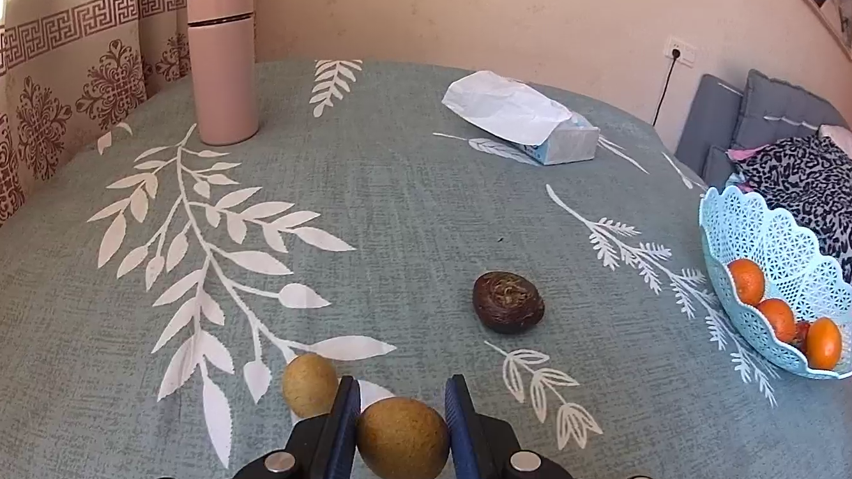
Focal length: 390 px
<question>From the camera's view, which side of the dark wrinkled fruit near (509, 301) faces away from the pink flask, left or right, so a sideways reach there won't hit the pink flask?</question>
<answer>Right</answer>
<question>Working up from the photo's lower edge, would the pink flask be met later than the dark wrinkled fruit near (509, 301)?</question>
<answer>Yes</answer>
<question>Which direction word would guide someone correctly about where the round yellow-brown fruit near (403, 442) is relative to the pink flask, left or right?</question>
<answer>Right</answer>
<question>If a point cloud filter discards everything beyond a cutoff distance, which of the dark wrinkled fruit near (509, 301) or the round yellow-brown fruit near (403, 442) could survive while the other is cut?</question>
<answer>The round yellow-brown fruit</answer>
